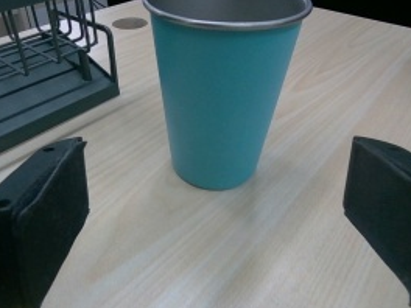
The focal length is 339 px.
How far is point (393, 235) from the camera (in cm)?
7.9
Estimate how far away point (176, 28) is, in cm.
15.1
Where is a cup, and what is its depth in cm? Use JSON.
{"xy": [223, 77], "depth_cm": 15.9}
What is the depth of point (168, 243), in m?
0.183
